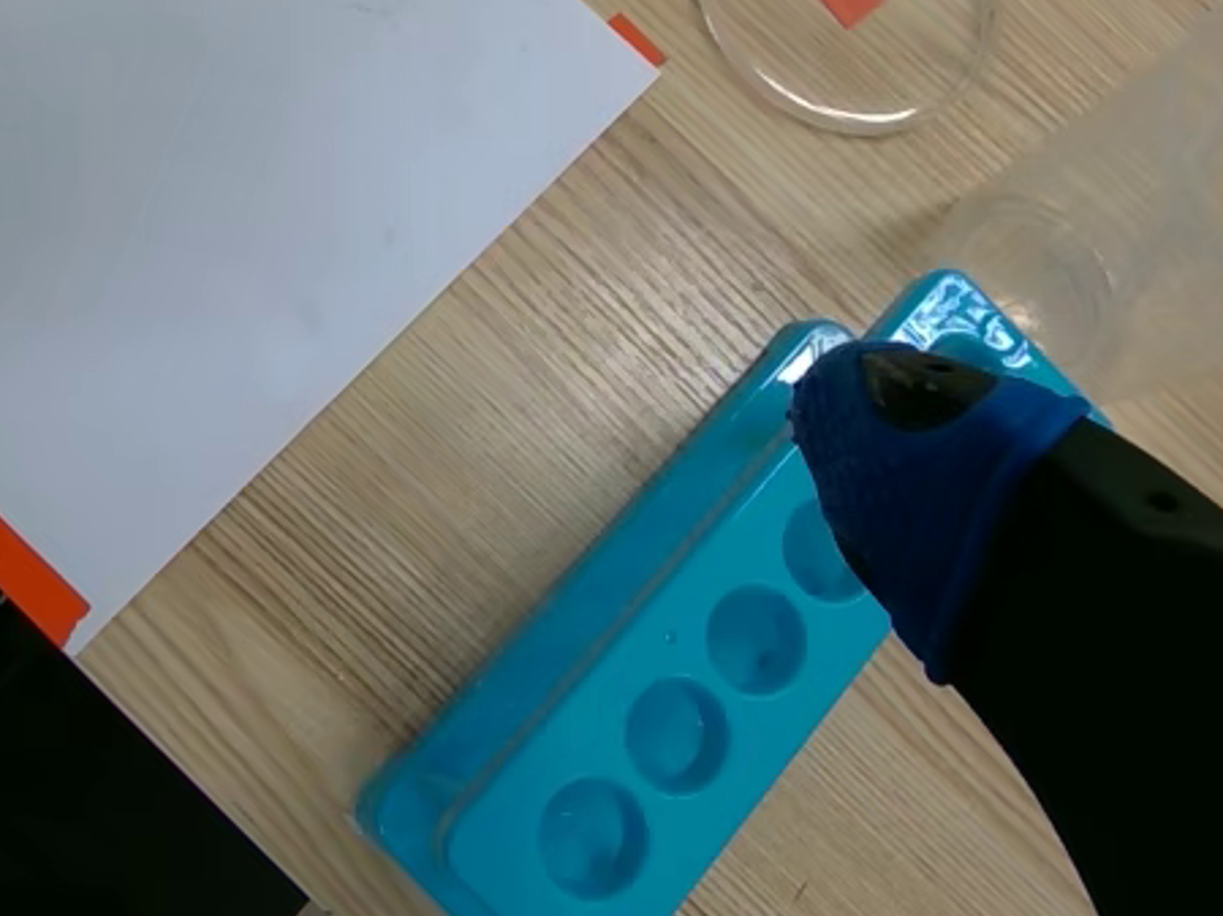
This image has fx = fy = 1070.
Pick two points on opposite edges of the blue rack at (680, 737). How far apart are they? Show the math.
Actual size: about 6.2 cm
Edges: (577, 562), (790, 757)
Size in the image = sqrt((790 - 577)^2 + (757 - 562)^2) = 289 px
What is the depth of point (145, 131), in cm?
26.3
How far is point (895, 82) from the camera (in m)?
0.305
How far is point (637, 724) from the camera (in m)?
0.208
